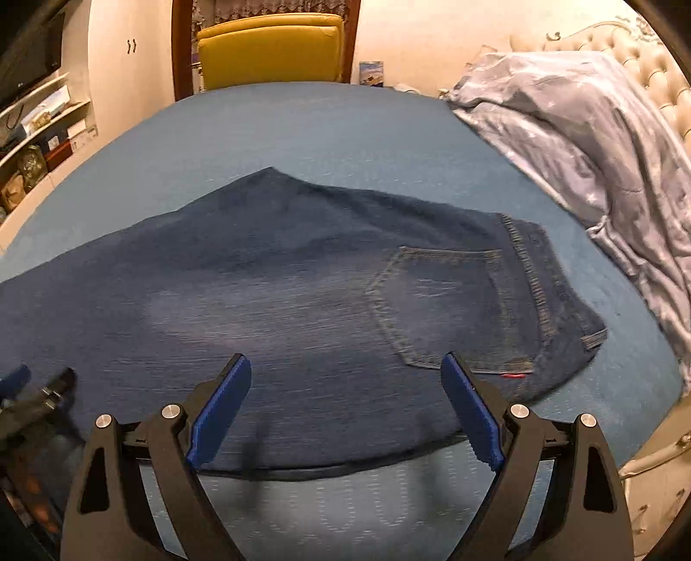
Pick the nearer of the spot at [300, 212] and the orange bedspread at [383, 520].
not in the image
Quick one: depth of the spot at [427, 488]?
around 0.14 metres
Is there a quilted blue bedspread in this image? Yes or no?
yes
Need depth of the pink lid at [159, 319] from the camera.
not found
Any dark blue denim pants in view? Yes or no?
yes
Tell me which of the spot at [407, 130] and the spot at [498, 216] sits nearer to the lens.
the spot at [498, 216]
